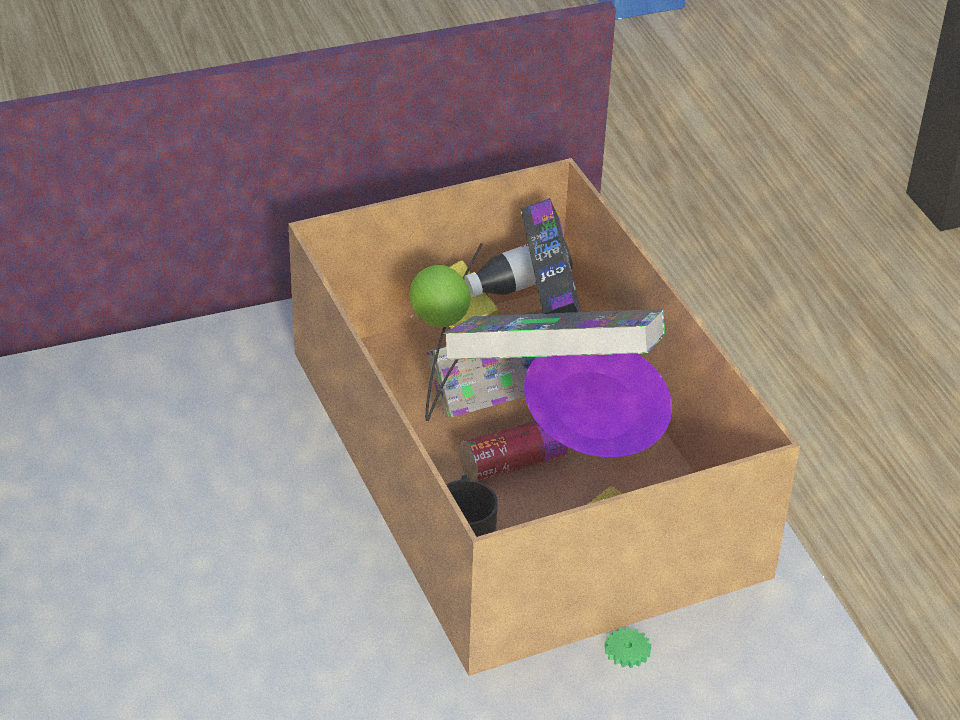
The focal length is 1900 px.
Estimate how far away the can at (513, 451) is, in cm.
236.3
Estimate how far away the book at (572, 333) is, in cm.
234.4
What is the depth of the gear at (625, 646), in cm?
223.0
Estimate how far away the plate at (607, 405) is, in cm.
238.2
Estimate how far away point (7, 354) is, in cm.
258.7
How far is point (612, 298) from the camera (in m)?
2.52
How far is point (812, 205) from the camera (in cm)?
389.9
